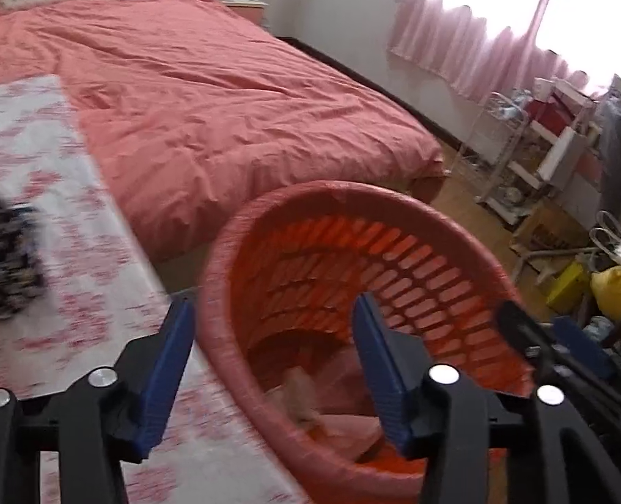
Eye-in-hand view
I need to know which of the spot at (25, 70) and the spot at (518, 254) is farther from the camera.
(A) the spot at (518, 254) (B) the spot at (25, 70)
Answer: (A)
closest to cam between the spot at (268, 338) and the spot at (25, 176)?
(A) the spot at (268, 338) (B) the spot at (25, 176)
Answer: (B)
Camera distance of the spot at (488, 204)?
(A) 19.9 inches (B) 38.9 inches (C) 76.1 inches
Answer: (C)
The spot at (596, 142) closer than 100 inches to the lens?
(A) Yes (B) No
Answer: (A)
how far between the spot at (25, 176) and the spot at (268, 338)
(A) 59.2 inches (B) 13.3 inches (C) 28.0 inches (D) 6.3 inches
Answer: (B)
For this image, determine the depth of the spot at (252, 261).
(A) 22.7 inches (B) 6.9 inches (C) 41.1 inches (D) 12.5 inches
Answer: (D)
